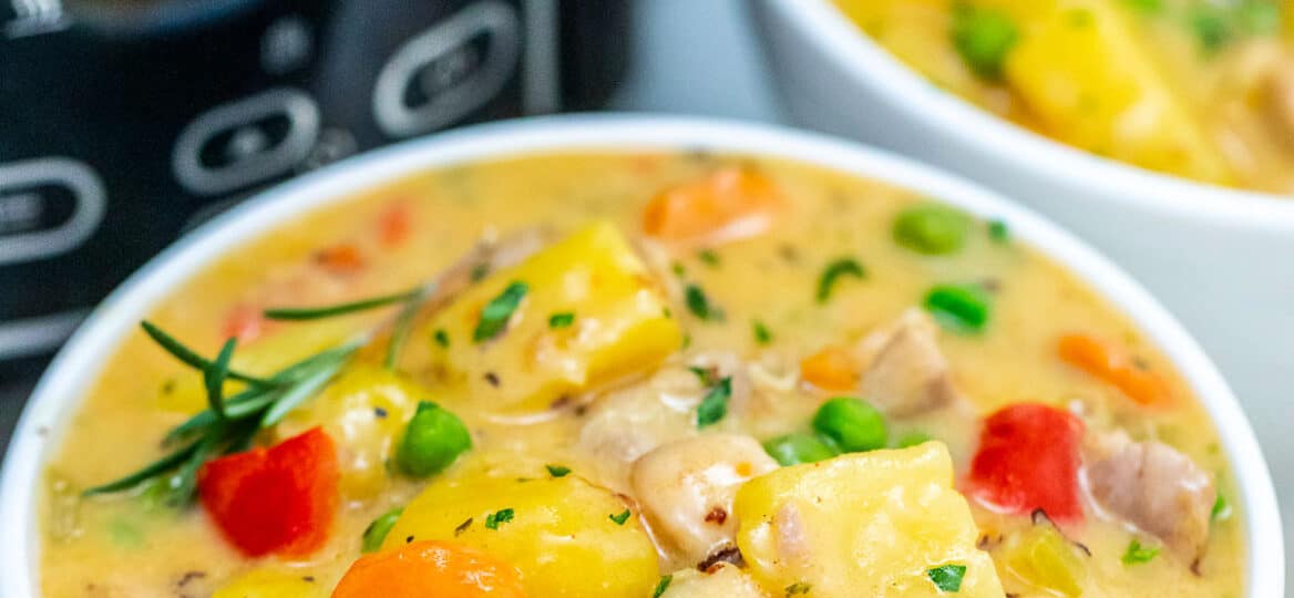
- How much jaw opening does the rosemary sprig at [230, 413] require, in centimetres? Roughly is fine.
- 2 centimetres
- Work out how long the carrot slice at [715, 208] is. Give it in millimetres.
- 19 millimetres
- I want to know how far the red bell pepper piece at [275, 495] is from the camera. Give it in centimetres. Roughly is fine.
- 24 centimetres
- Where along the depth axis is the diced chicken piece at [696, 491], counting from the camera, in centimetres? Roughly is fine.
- 23 centimetres
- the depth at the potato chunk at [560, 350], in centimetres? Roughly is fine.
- 25 centimetres
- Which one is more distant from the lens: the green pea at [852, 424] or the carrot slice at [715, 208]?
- the carrot slice
